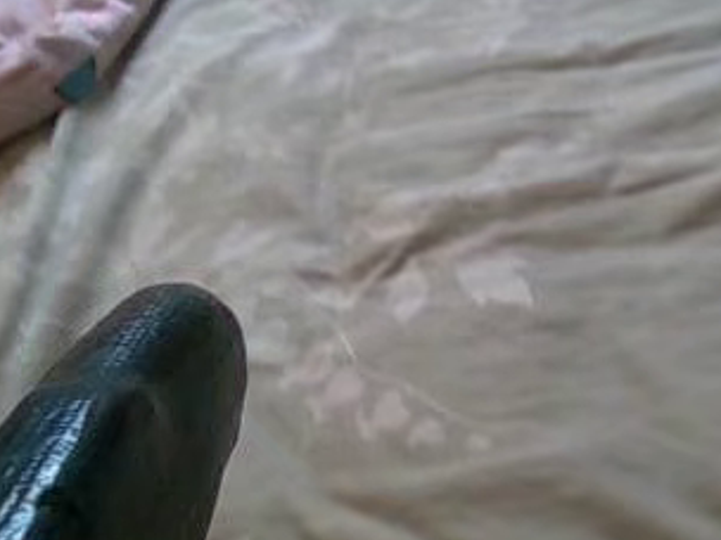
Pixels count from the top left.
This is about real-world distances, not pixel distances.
How far are the point at (x=288, y=121) and the point at (x=145, y=204) from each other?
Answer: Approximately 9.1 centimetres.
How far are the point at (x=29, y=185) and the point at (x=617, y=474) from each other?
Answer: Approximately 38.6 centimetres.
How far are the point at (x=58, y=259) and the point at (x=482, y=380) from each other?
Answer: Approximately 25.2 centimetres.
Which one is deeper in the image, the point at (x=145, y=204) or the point at (x=617, y=474)?
Answer: The point at (x=145, y=204) sits farther back.
From where this photo was taken, how far away is the point at (x=288, y=121)?
Answer: That's 55.4 centimetres.
How far into the scene is the point at (x=482, y=380), counting from the camera?
Answer: Maybe 39.9 centimetres.
Is the point at (x=29, y=185) nearer than 100 centimetres to the camera or not? (Y/N)
Answer: Y
distance camera the point at (x=489, y=150)
Answer: 49.1 centimetres or so.
